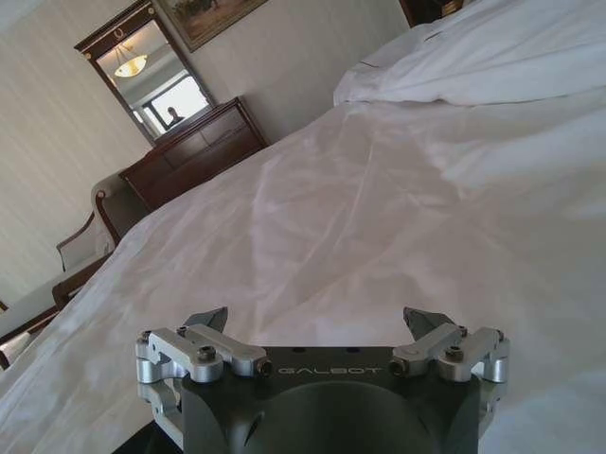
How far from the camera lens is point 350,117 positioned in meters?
1.005

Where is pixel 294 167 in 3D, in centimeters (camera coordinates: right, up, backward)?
(-1.2, 13.7, -83.0)

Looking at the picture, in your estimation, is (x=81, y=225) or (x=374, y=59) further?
(x=81, y=225)

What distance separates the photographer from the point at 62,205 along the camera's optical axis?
11.753 ft

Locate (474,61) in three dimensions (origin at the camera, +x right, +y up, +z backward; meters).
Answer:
(0.273, 0.262, -0.572)

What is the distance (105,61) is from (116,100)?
318mm

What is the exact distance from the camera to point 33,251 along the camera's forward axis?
372.2cm

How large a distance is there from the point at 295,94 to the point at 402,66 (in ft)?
8.800

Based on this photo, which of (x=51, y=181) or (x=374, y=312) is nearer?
(x=374, y=312)

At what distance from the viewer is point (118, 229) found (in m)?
2.978

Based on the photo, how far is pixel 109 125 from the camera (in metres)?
3.352

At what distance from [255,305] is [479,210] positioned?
27.5 centimetres

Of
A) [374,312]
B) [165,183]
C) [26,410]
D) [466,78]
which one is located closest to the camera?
[374,312]

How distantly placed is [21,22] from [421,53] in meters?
3.653

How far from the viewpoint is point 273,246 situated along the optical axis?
0.565 meters

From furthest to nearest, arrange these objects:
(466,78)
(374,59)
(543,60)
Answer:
(374,59) → (466,78) → (543,60)

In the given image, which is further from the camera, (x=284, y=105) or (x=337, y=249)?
(x=284, y=105)

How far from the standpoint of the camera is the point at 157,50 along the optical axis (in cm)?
314.0

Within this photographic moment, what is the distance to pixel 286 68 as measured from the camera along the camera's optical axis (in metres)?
3.286

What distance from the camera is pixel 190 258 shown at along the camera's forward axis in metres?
0.708

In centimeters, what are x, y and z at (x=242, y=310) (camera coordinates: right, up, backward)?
(-7.1, -10.3, -46.6)

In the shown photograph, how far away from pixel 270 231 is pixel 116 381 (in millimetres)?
305

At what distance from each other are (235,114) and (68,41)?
1590mm
